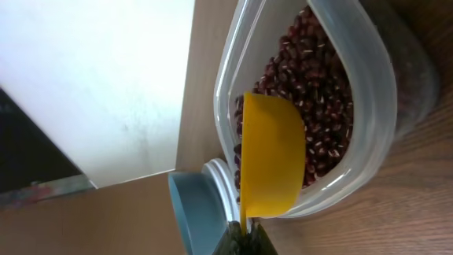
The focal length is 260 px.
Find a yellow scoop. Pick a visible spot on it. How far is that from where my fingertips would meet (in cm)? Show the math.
Where the fingertips would meet: pixel (248, 235), depth ≈ 9.5 cm
Yellow scoop: pixel (273, 144), depth ≈ 10.3 cm
Forward = object depth - fingertip depth = 10.3 - 9.5 = 0.8 cm
Right of the fingertips ≈ 1.0 cm
Down from the fingertips ≈ -3.4 cm
Distance = √(forward² + right² + down²) = √(0.8² + 1.0² + (-3.4)²) = 3.6 cm
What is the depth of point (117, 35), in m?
0.48
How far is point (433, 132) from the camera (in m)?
0.14
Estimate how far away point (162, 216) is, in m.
1.18
